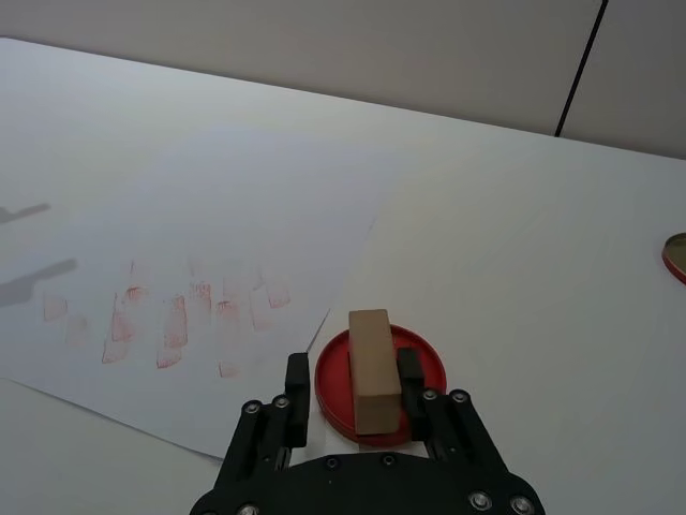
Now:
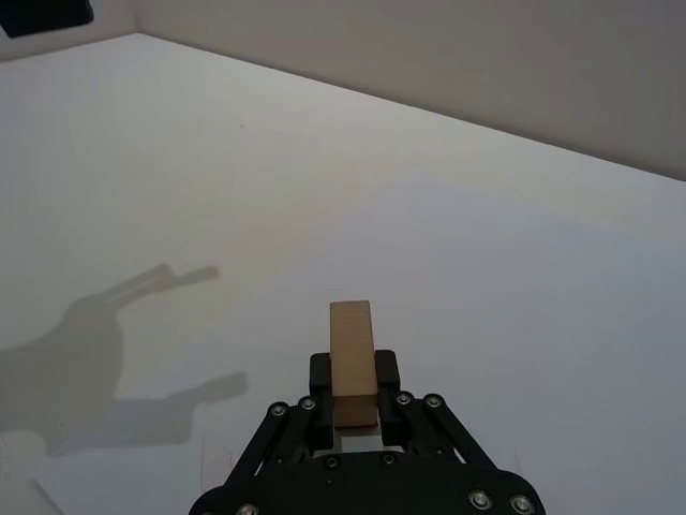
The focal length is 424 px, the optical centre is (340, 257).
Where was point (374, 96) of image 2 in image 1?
[189, 71]
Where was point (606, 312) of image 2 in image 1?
[338, 192]
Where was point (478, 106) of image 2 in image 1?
[270, 72]
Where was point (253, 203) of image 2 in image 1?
[79, 159]
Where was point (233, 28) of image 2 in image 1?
[46, 17]
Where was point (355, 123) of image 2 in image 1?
[170, 94]
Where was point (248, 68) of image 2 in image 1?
[69, 55]
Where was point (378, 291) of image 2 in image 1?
[181, 201]
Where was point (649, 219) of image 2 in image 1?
[379, 135]
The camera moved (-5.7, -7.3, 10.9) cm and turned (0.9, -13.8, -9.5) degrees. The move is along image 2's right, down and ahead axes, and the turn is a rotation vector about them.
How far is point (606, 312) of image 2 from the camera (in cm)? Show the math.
Same point in image 1: (338, 192)
Lens distortion: small
Corrected for the turn = (338, 192) rotated by (-0.9, 13.8, 9.5) degrees = (452, 206)
Parallax in x = 452 - 606 = -154 px
Pixels from centre = 452 - 340 = 112 px
Depth = (focal length · move right - pixels from centre · move ahead) / parallax = (424 · (-5.7) - 112 · 10.9) / (-154) = (-2416.8 - 1220.8) / (-154) = -3637.6 / (-154) = 23.6 cm
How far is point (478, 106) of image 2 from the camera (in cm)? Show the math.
Same point in image 1: (270, 72)
Lens distortion: small
Corrected for the turn = (270, 72) rotated by (-0.9, 13.8, 9.5) degrees = (403, 80)
Parallax in x = 403 - 478 = -75 px
Pixels from centre = 403 - 340 = 63 px
Depth = (focal length · move right - pixels from centre · move ahead) / parallax = (424 · (-5.7) - 63 · 10.9) / (-75) = (-2416.8 - 686.7) / (-75) = -3103.5 / (-75) = 41.4 cm
